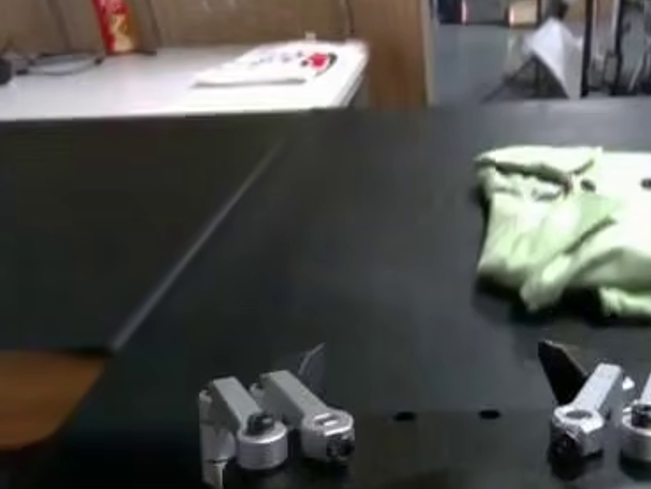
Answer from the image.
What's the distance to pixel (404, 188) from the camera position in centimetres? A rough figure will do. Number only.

54

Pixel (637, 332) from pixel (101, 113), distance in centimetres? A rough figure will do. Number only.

83

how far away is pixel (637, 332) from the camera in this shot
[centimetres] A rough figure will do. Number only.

32

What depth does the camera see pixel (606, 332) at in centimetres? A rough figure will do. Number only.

32

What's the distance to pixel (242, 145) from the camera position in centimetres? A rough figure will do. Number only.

70

